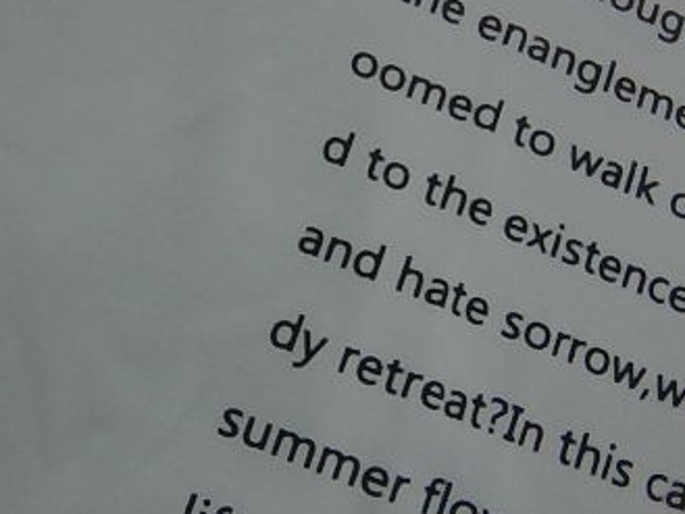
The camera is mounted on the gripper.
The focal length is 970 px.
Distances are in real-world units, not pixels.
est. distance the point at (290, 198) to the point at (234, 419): 52 millimetres.
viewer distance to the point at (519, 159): 243 millimetres.
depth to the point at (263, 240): 223 millimetres.
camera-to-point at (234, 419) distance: 217 millimetres.
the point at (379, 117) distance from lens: 234 millimetres.
